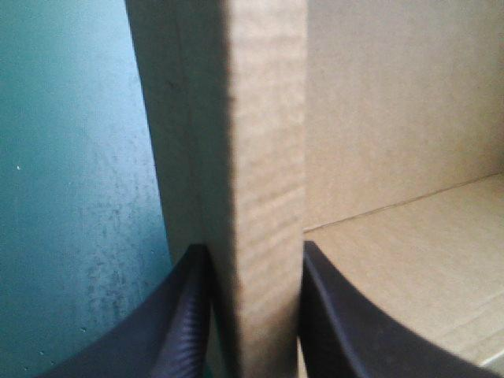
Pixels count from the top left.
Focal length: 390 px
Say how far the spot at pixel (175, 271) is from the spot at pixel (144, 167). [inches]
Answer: 10.5 inches
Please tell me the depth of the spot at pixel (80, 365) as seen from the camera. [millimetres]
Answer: 62 millimetres
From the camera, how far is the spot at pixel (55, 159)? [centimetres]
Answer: 32.9 centimetres
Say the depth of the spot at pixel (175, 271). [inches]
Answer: 3.8 inches
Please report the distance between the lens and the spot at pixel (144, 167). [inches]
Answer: 13.9 inches
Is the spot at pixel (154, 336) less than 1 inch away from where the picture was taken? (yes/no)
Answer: No
